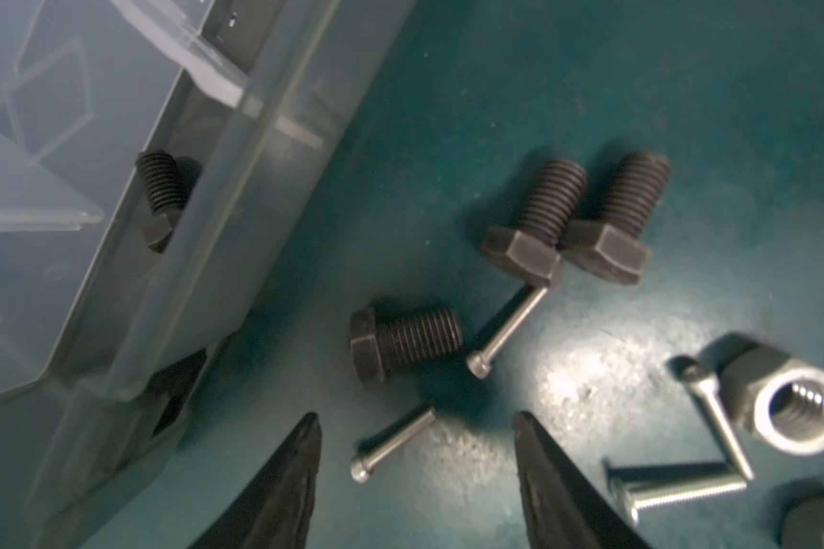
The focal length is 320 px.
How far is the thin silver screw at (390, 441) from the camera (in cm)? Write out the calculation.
Actual span ≈ 3.7 cm
Edges: (352, 476), (431, 406)
Span in pixels = √((431 − 352)² + (476 − 406)²) = 106 px
Depth = focal length × actual span ÷ span in pixels = 320 × 3.7 ÷ 106 = 11.2 cm
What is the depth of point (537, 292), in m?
0.103
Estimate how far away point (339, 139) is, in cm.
10.8
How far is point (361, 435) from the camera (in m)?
0.117
